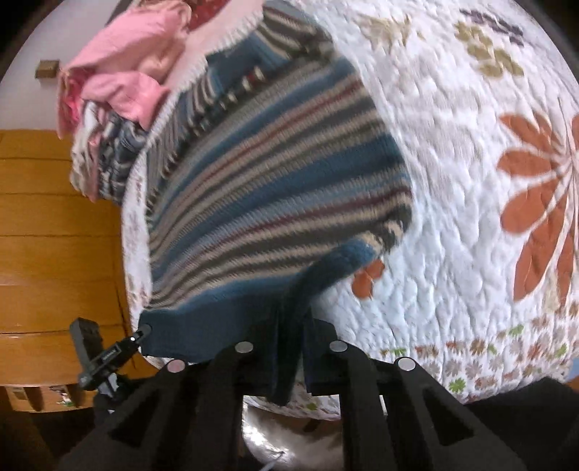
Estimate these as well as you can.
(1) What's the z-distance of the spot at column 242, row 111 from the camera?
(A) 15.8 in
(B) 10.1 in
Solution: B
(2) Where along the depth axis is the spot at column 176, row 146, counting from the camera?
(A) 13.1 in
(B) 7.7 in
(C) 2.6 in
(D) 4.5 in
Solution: A
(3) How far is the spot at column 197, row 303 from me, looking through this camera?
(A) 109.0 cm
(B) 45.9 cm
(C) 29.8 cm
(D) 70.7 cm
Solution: C
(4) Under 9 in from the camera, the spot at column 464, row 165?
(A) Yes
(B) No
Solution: A
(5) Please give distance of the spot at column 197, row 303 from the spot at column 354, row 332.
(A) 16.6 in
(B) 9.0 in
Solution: B
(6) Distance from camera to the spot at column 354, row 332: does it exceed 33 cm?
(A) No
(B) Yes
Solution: A
